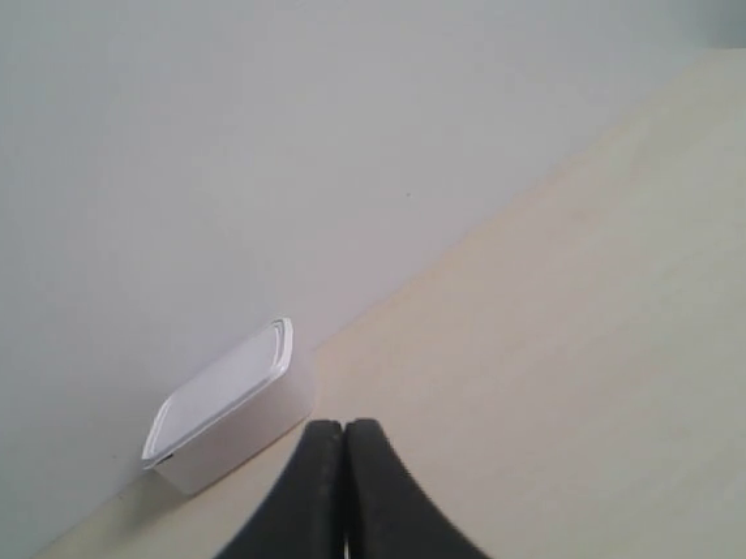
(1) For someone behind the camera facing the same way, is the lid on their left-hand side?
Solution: Yes
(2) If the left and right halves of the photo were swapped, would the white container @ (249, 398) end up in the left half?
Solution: No
